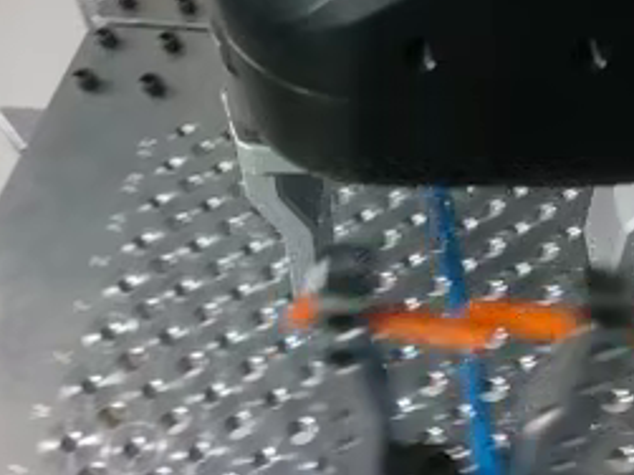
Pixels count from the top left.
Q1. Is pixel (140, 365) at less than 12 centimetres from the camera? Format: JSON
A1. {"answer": false}

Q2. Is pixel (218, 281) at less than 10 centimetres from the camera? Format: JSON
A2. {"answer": false}

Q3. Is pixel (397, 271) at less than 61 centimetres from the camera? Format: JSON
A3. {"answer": true}

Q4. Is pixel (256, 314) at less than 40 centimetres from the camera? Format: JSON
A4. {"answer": true}

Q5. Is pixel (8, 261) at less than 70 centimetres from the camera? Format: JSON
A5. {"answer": true}

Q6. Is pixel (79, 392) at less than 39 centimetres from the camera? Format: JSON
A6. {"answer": true}

